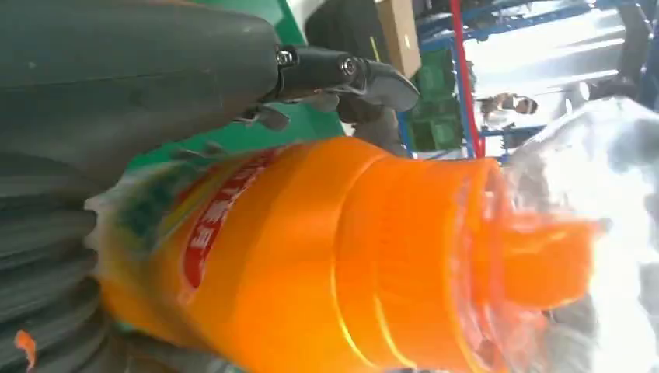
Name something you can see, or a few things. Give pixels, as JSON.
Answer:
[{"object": "bottle", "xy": [311, 256]}]

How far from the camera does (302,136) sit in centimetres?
62.6

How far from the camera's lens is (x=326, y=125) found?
701 millimetres

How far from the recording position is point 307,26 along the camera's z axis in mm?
670
